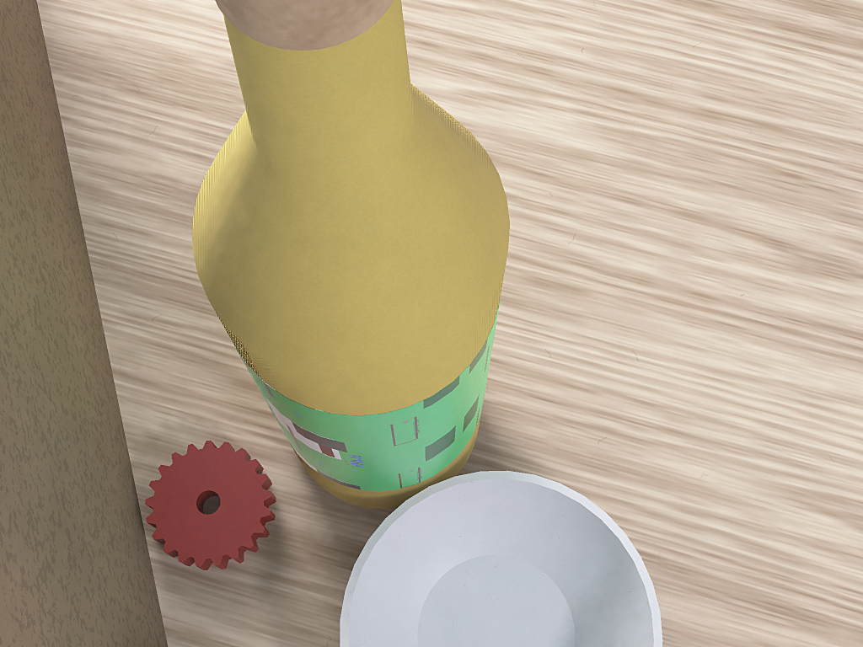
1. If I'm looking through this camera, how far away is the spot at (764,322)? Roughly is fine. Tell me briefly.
0.45 meters.
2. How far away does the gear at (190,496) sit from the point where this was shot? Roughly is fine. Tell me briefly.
Depth: 0.42 meters.
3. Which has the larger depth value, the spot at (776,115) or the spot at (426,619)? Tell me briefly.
The spot at (776,115) is further away.
